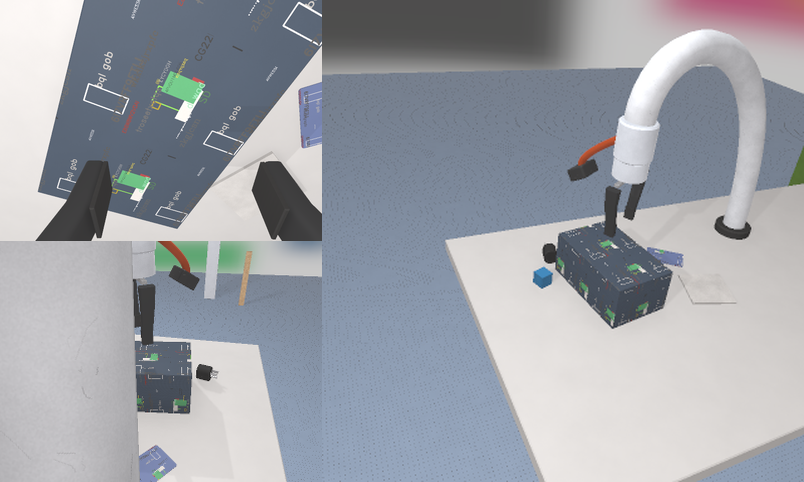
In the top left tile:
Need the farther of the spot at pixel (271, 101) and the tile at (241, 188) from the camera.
the tile at (241, 188)
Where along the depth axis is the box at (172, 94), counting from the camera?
14.7 cm
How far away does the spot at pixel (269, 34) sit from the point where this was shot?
12.9 cm
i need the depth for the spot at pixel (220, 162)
17.8 cm
